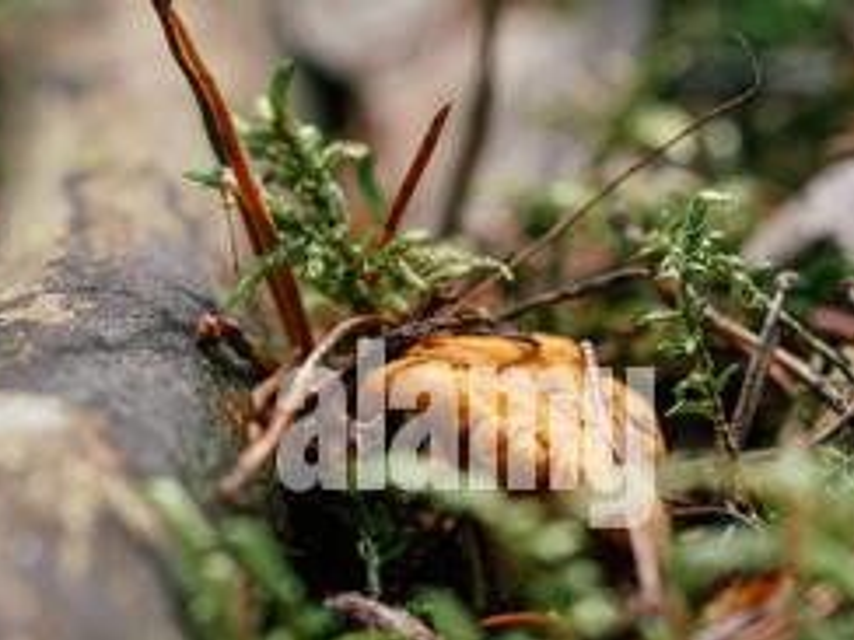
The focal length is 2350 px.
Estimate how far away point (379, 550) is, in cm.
31.1
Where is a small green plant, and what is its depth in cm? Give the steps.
Position in the image: (334, 218)
Endpoints: (239, 124), (421, 306)
Span in pixels = sqrt((421 - 239)**2 + (306 - 124)**2) = 257 px
Physical span ~ 3.7 cm
Distance = focal length * physical span / span in pixels = 2350 * 3.7 / 257 = 33.8 cm
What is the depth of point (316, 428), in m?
0.32
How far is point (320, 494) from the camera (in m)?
0.32
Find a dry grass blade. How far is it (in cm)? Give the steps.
Position in the image: (757, 365)
Endpoints: (736, 449), (789, 274)
Span in pixels = sqrt((789 - 736)**2 + (449 - 274)**2) = 183 px
Physical span ~ 2.6 cm
Distance = focal length * physical span / span in pixels = 2350 * 2.6 / 183 = 33.4 cm
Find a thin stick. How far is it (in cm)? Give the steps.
Position in the image: (621, 180)
Endpoints: (453, 313), (757, 71)
Span in pixels = sqrt((757 - 453)**2 + (313 - 71)**2) = 389 px
Physical span ~ 5.4 cm
Distance = focal length * physical span / span in pixels = 2350 * 5.4 / 389 = 32.6 cm
